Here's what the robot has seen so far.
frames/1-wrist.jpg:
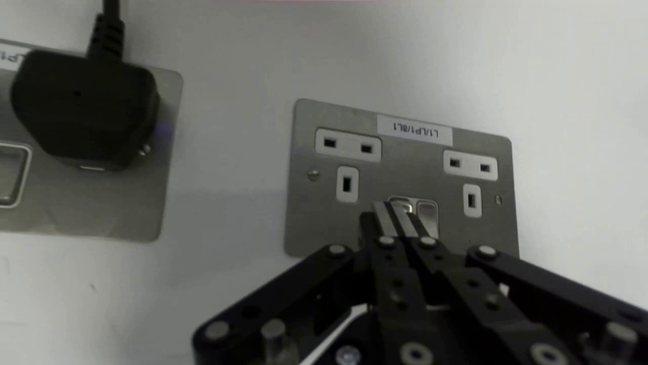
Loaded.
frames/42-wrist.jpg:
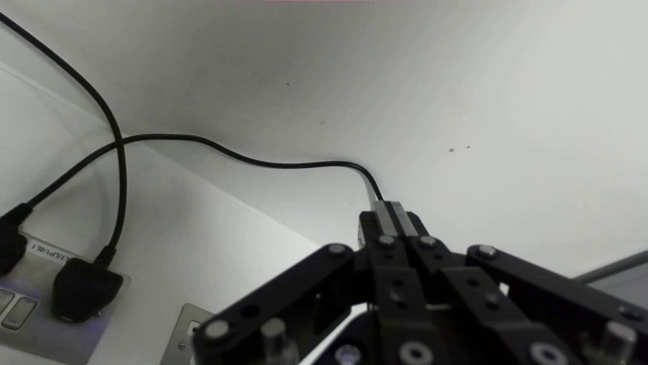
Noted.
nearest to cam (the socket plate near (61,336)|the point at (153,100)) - the socket plate near (61,336)
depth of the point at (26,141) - 35.8 centimeters
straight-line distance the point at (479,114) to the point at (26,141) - 48.0 centimeters
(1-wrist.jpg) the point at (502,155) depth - 22.4 centimeters
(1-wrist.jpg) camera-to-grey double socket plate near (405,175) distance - 20.2 centimeters
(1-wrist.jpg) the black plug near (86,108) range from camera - 14.2 centimeters
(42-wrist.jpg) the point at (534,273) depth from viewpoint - 10.8 centimeters
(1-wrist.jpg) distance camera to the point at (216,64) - 18.5 centimeters
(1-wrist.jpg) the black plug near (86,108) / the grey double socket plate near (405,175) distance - 16.0 centimeters
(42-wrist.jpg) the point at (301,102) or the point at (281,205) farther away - the point at (281,205)
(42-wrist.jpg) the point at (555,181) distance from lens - 43.5 centimeters
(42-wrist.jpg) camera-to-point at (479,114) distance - 38.0 centimeters
